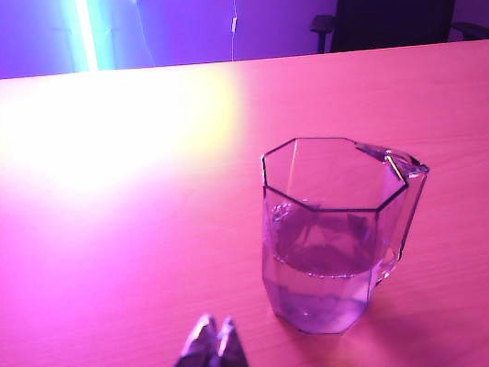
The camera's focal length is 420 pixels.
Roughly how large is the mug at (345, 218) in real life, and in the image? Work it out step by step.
True size ≈ 11.8 cm
Edge pixels: (345, 139), (345, 330)
Size in pixels = 330 − 139 = 191 px
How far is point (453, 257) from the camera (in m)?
0.322
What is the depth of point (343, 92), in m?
0.613
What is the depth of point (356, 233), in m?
0.206
